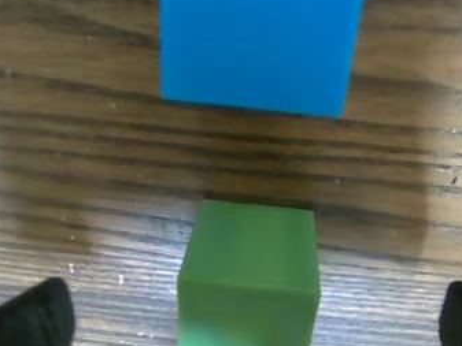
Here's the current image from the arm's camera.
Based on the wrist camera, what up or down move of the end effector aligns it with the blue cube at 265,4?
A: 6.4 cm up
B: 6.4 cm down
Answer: A
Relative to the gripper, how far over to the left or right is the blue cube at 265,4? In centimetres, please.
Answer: 0.1 cm right
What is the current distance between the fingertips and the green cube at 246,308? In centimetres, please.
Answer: 1.8 cm
